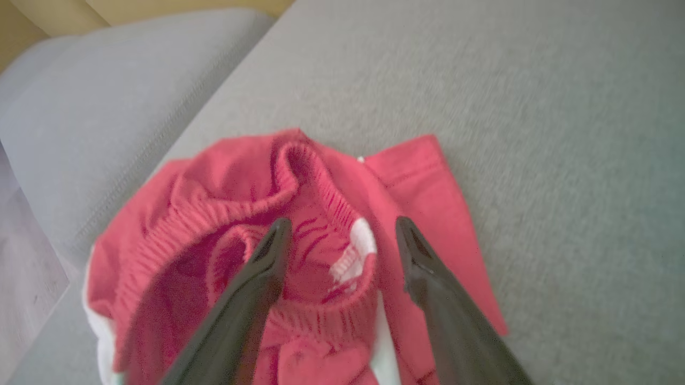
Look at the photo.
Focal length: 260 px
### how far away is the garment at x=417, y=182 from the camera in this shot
0.138 metres

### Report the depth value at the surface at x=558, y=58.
0.174 metres

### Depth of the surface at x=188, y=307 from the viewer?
0.109 metres

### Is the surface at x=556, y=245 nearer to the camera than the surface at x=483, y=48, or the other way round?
The surface at x=556, y=245

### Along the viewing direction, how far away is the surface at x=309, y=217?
0.134 metres

